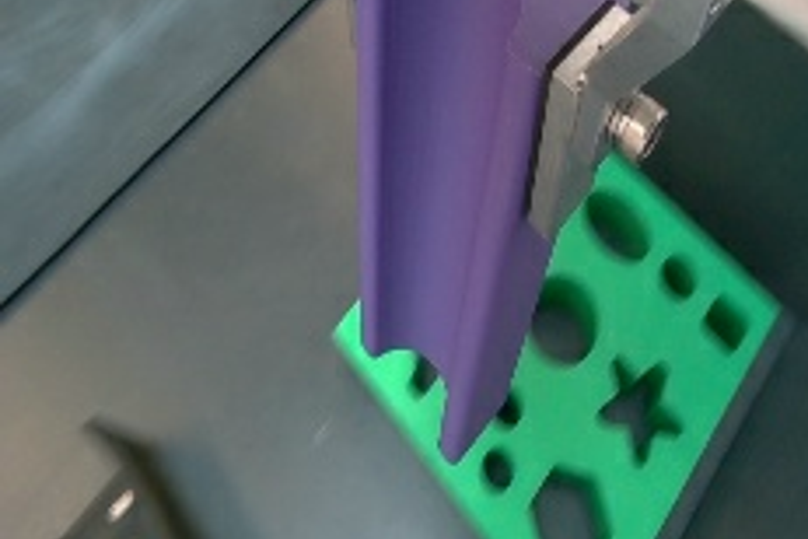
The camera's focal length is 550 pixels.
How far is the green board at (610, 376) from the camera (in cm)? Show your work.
True size: about 24.5 cm
Edges: (453, 495), (747, 274)
Size in the image = sqrt((747 - 453)^2 + (495 - 274)^2) = 368 px
Depth = focal length * true size / size in the image = 550 * 24.5 / 368 = 36.6 cm
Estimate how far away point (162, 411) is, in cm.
44.1
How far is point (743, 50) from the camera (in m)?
0.38
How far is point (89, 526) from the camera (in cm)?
40.7
